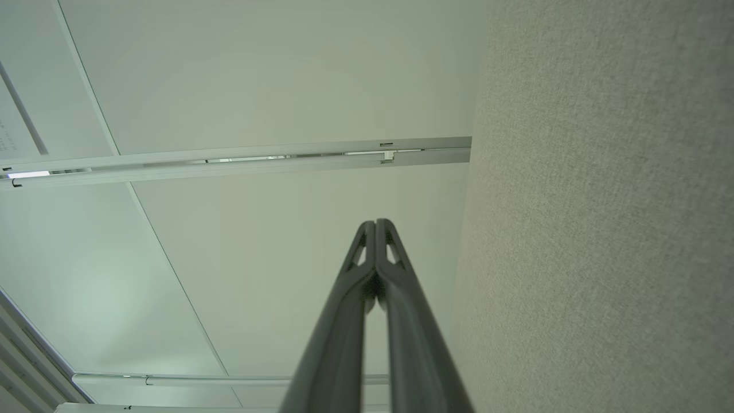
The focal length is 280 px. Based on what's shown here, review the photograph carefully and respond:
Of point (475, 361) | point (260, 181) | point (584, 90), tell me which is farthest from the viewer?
point (260, 181)

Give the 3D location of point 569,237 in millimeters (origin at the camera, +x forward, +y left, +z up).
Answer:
(185, -133, -22)

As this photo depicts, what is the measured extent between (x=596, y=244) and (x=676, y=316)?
0.050 m

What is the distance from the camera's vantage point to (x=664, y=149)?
124 millimetres

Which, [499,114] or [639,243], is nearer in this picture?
[639,243]

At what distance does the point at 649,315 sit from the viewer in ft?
0.444

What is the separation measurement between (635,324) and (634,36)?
0.146 m

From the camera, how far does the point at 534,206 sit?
22.1 centimetres

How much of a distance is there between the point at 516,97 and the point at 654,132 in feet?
0.417

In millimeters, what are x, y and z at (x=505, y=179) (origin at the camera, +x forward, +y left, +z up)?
(263, -128, 23)

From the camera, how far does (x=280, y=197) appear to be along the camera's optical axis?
0.620 meters

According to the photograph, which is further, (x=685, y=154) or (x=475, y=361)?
(x=475, y=361)

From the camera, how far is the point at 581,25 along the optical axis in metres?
0.165

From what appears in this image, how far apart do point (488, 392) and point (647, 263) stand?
0.911 feet

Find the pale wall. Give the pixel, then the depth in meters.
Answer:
(257, 68), 0.506 meters

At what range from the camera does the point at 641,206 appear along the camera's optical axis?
136 millimetres

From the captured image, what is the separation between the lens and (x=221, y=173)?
0.603 m

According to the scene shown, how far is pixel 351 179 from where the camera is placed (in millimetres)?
600
